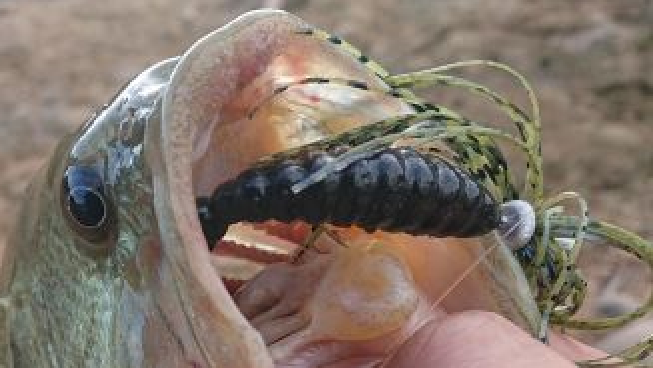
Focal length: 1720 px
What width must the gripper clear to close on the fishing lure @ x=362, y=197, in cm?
1.4 centimetres

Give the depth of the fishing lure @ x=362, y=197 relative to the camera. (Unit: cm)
32.8 centimetres

